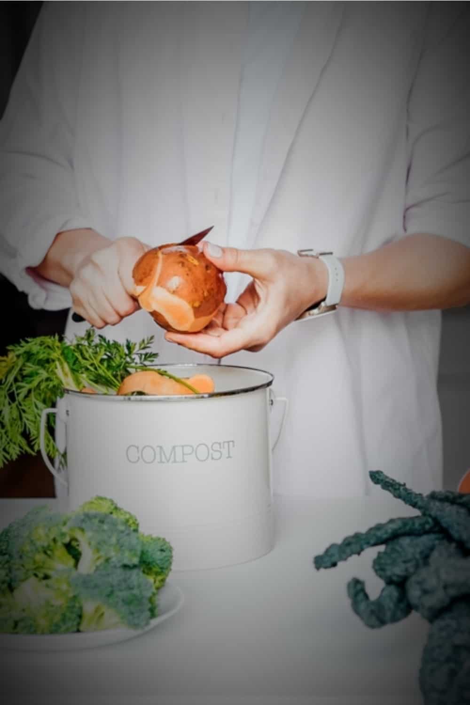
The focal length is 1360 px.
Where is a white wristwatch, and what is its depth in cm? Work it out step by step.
Pixel: (332, 284)
Endpoints: (323, 314), (328, 252)
Apparent size = √((328 - 323)² + (314 - 252)²) = 62 px
True size ≈ 6.6 cm
Depth = focal length × true size / apparent size = 1360 × 6.6 / 62 = 144.8 cm
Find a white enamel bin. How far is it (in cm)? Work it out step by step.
Pixel: (180, 462)
Endpoints: (43, 417), (271, 491)
Apparent size = √((271 - 43)² + (491 - 417)²) = 240 px
True size ≈ 19.7 cm
Depth = focal length × true size / apparent size = 1360 × 19.7 / 240 = 111.6 cm
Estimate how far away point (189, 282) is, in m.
1.25
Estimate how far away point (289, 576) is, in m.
1.10
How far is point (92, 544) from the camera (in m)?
0.98
